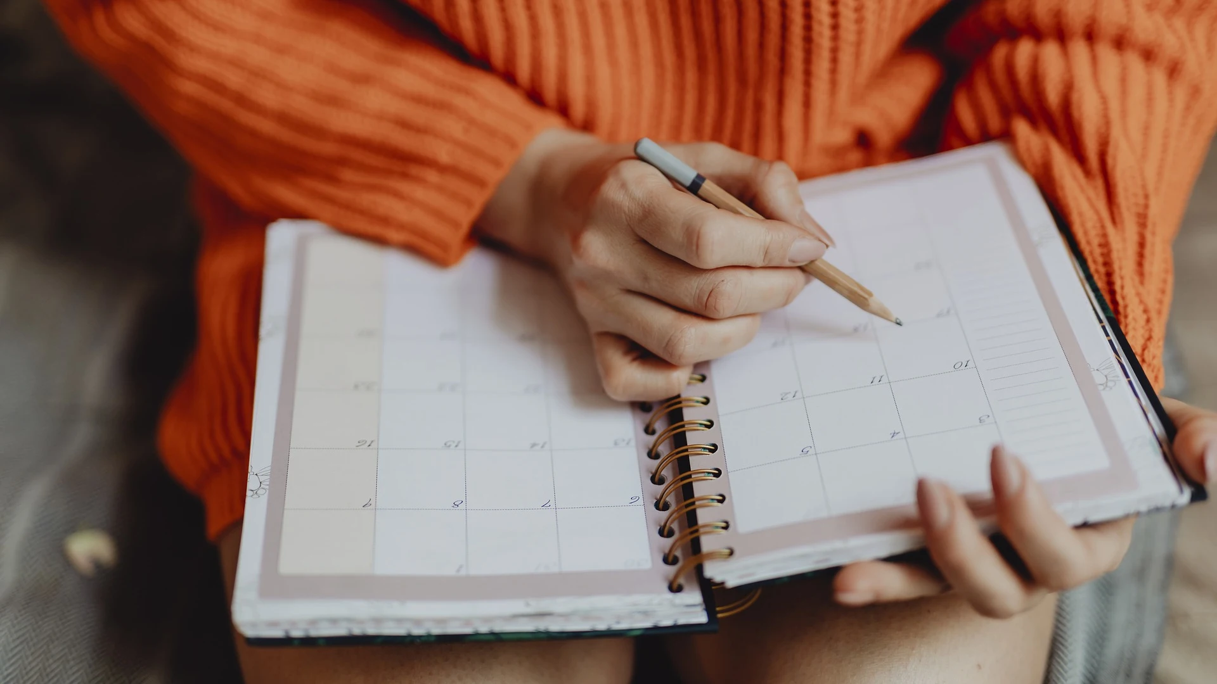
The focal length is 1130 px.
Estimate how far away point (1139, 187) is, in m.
0.421
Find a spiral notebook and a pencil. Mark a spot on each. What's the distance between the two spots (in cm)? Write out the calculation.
Spiral notebook: at (700, 480), depth ≈ 39.7 cm
Pencil: at (736, 206), depth ≈ 40.1 cm
Difference in the image plane ≈ 9.7 cm
Depth difference = 40.1 − 39.7 = 0.4 cm
Straight-line distance = √(difference in the image plane² + depth difference²) = √(9.7² + 0.4²) = 9.7 cm
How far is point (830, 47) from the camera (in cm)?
44.5
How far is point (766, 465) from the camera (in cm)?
38.9
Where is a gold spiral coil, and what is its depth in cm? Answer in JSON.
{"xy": [682, 482], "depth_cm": 39.8}
